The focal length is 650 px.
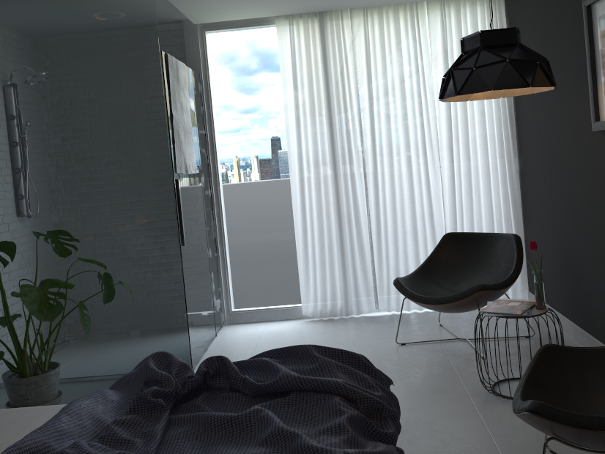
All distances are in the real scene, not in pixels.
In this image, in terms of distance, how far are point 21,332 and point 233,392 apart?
2.67 metres

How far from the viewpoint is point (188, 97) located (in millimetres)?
4754

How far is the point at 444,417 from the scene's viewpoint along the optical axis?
10.6ft

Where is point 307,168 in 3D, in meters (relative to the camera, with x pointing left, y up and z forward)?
(-0.04, 0.48, 5.25)

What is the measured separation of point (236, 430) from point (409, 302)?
138 inches

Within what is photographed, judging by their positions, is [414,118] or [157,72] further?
[414,118]

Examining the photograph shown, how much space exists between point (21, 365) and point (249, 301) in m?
2.20

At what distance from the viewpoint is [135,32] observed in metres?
4.09

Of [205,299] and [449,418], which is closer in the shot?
[449,418]

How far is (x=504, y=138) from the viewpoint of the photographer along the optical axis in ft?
17.0

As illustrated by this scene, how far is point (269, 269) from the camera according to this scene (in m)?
5.49

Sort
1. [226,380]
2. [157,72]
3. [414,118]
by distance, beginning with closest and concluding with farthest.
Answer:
1. [226,380]
2. [157,72]
3. [414,118]

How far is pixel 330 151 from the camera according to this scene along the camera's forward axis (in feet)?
17.2

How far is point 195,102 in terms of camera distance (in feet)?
16.5

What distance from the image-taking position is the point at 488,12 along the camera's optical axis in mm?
5023

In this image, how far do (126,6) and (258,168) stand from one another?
5.84ft

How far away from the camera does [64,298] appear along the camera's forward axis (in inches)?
130

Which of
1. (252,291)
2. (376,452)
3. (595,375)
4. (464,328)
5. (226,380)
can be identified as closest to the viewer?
(376,452)

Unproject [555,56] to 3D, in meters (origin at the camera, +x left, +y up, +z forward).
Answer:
(-1.62, 1.09, 4.06)

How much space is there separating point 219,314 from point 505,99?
2.89 meters

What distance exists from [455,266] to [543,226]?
2.31ft

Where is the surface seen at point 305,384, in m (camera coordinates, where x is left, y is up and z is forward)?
(-0.01, -0.49, 2.07)

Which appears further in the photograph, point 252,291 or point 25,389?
point 252,291
